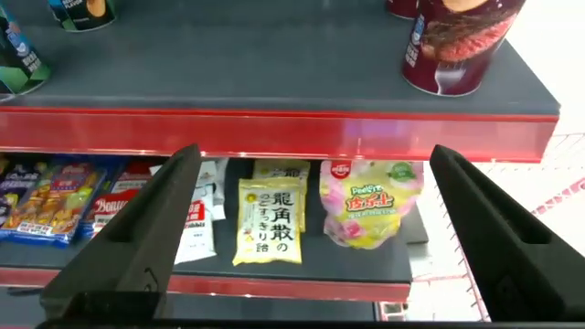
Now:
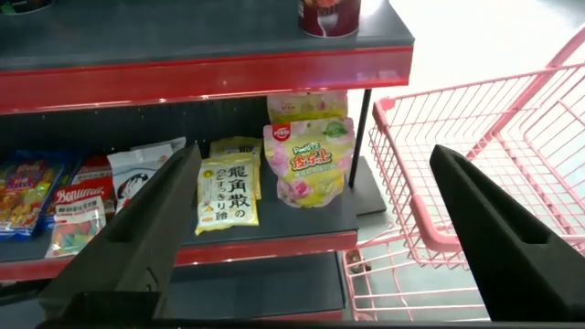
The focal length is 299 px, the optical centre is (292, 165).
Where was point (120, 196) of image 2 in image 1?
hidden
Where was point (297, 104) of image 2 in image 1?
hidden
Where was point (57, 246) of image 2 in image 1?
hidden
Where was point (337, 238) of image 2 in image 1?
[386, 289]
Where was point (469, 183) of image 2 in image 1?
on the gripper
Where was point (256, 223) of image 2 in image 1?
[298, 260]
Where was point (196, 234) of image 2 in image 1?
[234, 264]
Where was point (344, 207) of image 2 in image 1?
[396, 254]
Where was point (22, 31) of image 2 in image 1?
[79, 54]
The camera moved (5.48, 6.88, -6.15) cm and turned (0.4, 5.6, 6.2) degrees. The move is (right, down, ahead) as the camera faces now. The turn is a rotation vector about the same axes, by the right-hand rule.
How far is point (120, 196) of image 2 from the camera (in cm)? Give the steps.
In image 1: hidden, so can't triangulate
Depth ≈ 64.2 cm
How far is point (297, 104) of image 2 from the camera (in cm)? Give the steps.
In image 1: hidden, so can't triangulate
Depth ≈ 63.9 cm
